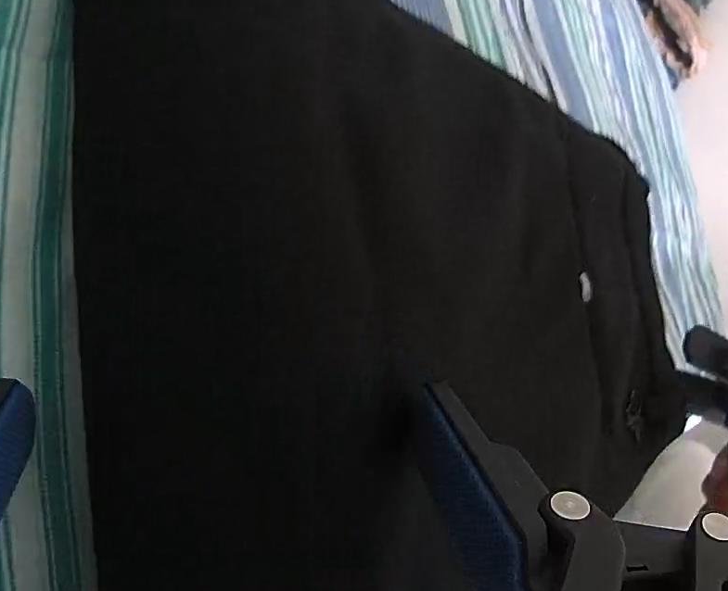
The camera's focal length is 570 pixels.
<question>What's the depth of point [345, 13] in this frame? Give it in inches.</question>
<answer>Somewhere near 6.5 in.</answer>
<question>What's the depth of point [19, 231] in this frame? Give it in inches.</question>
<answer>Somewhere near 4.7 in.</answer>
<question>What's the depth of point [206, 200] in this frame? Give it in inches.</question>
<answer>Somewhere near 4.7 in.</answer>
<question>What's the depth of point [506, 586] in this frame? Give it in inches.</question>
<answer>Somewhere near 3.0 in.</answer>
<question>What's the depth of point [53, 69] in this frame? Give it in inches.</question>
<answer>Somewhere near 5.2 in.</answer>
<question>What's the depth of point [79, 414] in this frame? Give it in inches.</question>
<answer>Somewhere near 4.9 in.</answer>
